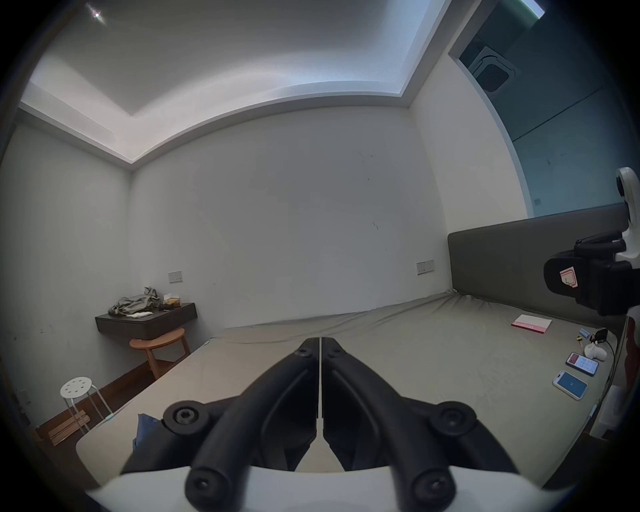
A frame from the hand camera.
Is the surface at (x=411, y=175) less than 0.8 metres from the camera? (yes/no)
No.
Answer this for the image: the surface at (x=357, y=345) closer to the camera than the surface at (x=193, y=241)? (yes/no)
Yes.
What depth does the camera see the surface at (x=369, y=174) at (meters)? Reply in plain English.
1.44 metres.
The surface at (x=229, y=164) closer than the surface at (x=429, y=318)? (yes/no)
No.
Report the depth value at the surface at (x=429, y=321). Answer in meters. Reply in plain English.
It's about 0.96 metres away.
